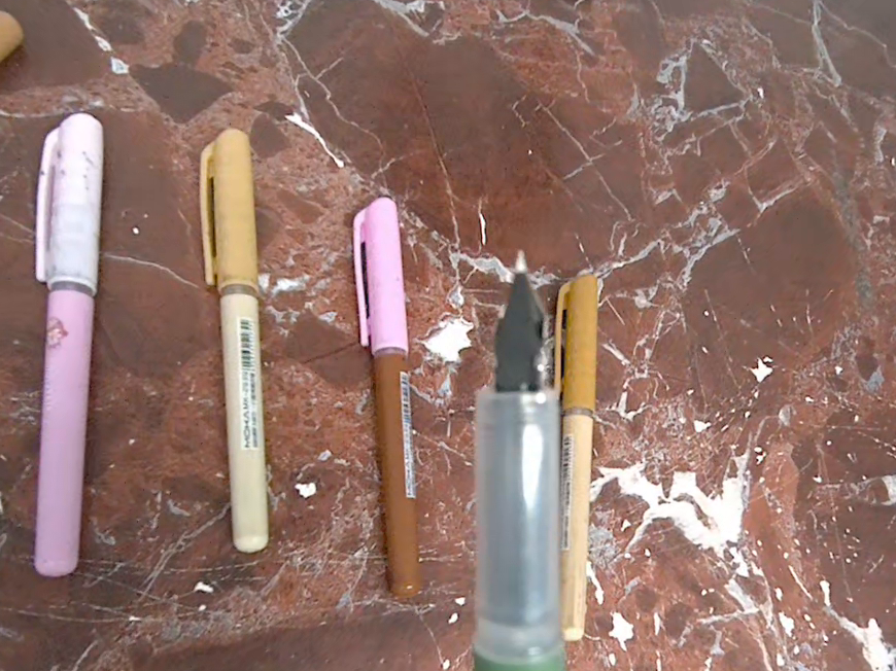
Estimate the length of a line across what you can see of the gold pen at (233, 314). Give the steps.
Physical span ≈ 13.9 cm
Edges: (222, 132), (248, 551)
Apparent span = sqrt((248 - 222)^2 + (551 - 132)^2) = 420 px
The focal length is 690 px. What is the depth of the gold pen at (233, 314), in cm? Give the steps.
Depth = focal length * physical span / apparent span = 690 * 13.9 / 420 = 22.8 cm
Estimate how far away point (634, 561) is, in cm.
27.8
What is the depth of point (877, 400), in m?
0.362
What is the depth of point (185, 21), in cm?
26.6
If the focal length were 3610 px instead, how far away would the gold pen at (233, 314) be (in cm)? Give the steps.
Depth = focal length * physical span / apparent span = 3610 * 13.9 / 420 = 119.5 cm
